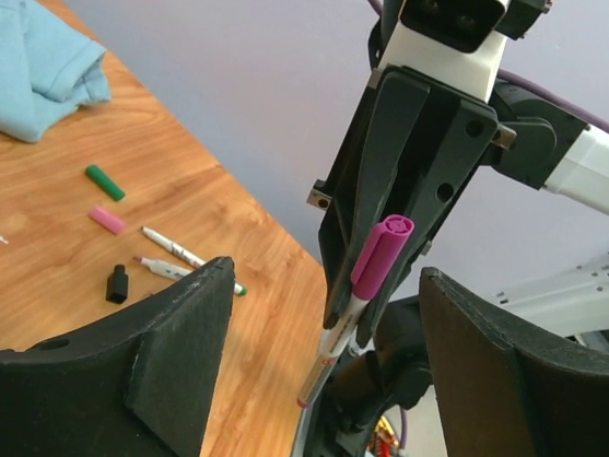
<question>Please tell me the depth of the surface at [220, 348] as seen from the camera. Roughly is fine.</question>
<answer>About 14 cm</answer>
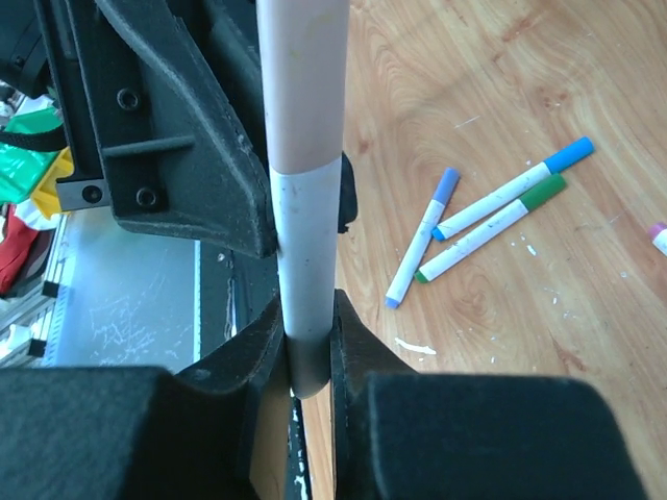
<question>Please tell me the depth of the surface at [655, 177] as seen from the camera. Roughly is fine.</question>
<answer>About 25 cm</answer>
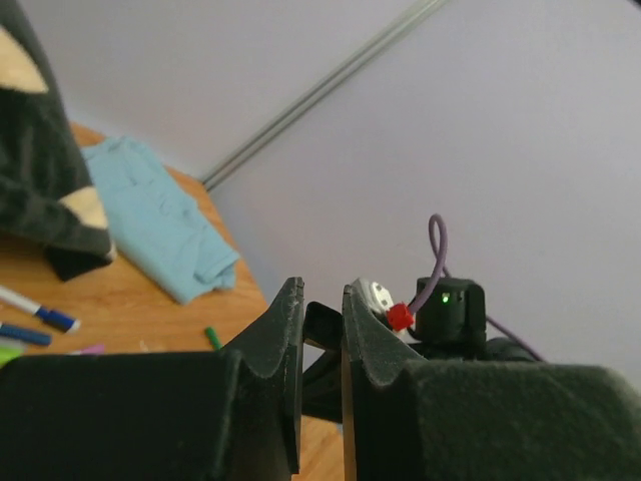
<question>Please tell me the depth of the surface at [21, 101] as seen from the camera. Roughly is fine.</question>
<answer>About 29 cm</answer>
